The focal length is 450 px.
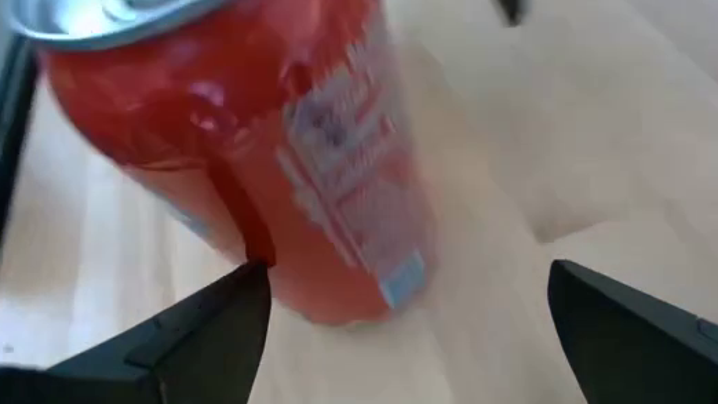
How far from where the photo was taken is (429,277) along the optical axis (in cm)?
16.0

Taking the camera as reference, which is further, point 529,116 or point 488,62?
point 488,62

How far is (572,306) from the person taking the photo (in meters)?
0.094

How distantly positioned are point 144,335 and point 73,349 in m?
0.155

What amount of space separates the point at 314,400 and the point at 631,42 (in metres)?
0.193

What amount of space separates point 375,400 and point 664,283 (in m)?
0.099

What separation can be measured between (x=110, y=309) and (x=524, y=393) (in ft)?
0.552

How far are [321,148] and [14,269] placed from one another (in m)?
0.225

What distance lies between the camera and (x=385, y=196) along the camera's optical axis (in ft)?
0.332

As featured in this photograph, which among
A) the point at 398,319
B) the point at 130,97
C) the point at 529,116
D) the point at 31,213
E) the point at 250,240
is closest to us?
the point at 130,97

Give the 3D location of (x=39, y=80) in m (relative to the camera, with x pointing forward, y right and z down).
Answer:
(0.322, -0.223, -0.085)

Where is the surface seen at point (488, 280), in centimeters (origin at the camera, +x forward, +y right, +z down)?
(15.4, 4.5, 2.7)

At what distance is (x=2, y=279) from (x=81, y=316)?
0.062 metres

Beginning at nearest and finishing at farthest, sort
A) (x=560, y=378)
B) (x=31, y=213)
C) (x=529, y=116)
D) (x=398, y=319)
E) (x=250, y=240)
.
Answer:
(x=250, y=240), (x=560, y=378), (x=398, y=319), (x=529, y=116), (x=31, y=213)

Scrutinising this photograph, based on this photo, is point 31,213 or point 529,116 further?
point 31,213

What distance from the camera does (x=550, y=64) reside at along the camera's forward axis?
195 millimetres

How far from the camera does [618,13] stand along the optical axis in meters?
0.200

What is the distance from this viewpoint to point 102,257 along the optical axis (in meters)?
0.213

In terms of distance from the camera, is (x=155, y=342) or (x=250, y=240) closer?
(x=155, y=342)

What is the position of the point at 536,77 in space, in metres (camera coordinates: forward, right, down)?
(0.193, 0.077, -0.054)

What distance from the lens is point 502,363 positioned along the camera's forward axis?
0.139 m

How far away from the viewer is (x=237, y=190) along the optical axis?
0.077 metres

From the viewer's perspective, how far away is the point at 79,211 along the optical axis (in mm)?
235
